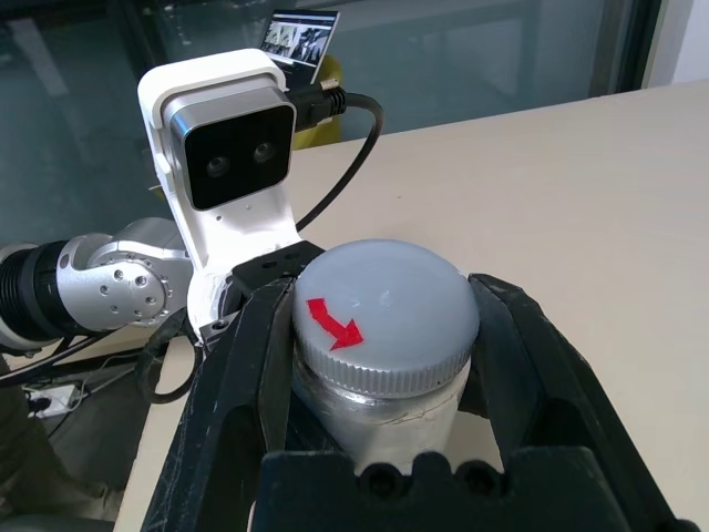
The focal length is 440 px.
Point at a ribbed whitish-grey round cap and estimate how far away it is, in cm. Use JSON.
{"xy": [388, 320], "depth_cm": 10.9}
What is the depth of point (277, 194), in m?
0.191
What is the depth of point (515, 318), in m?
0.101
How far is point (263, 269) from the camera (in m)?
0.177
